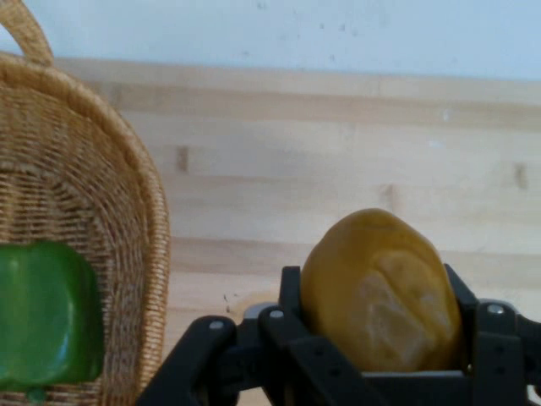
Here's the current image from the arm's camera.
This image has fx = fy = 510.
sensor-to-pixel (391, 78) distance = 408 millimetres
pixel (478, 153)-the green pepper located at (46, 313) closer to camera = The green pepper located at (46, 313)
Euclidean distance pixel (19, 167) to the green pepper located at (46, 313) = 135 millimetres
pixel (265, 263) depth = 351 millimetres
pixel (2, 172) distance to camera = 358 millimetres
viewer distance to pixel (341, 315) = 138 millimetres
